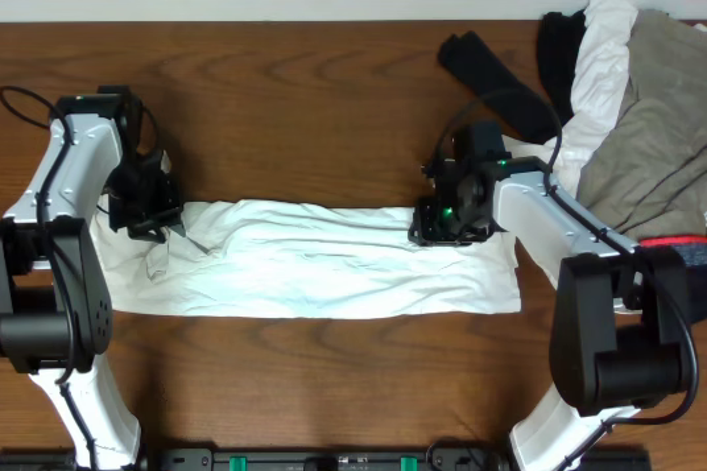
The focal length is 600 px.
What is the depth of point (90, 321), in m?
0.51
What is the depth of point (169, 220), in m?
0.81
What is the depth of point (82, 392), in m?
0.57
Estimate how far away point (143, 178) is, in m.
0.76
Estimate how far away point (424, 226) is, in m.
0.83
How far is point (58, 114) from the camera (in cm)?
63.8
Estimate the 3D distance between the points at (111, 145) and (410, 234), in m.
0.48
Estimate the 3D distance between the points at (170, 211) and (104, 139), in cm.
18.5
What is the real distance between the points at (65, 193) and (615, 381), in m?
0.48
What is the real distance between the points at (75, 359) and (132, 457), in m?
0.21
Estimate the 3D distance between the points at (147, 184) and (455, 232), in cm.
41.2
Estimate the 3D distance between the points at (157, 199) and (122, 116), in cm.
15.2
